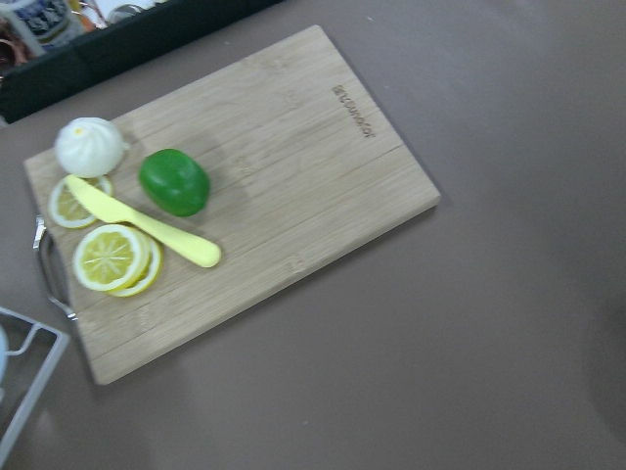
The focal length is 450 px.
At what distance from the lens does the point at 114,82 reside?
1.618 ft

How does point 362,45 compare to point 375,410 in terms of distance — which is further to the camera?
point 362,45

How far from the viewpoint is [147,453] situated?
0.362 meters

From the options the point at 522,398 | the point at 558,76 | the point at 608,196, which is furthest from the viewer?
the point at 558,76

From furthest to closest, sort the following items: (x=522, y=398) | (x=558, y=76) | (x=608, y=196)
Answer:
1. (x=558, y=76)
2. (x=608, y=196)
3. (x=522, y=398)

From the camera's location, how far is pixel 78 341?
0.397 meters

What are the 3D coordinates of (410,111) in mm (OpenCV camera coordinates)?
(98, -129, 463)

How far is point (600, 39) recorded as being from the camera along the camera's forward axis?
1.580ft

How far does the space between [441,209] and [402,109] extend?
116mm

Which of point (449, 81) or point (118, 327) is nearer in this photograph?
point (118, 327)

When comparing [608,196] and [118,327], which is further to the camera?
[608,196]

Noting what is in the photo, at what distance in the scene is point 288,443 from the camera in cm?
36.0

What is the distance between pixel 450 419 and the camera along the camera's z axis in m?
0.360

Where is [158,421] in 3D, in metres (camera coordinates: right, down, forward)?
(-0.126, 0.150, 0.371)

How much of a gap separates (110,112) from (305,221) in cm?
24.9

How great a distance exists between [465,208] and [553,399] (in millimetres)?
176

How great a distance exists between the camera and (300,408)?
0.369 m

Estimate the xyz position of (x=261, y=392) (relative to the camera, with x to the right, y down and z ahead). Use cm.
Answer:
(-4.3, 12.7, 37.5)

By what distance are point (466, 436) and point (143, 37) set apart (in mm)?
485

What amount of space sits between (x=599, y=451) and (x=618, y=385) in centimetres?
5.5

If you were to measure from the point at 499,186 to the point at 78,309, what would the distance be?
0.394 m

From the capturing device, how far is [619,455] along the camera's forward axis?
0.345m

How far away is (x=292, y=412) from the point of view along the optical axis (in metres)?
0.368
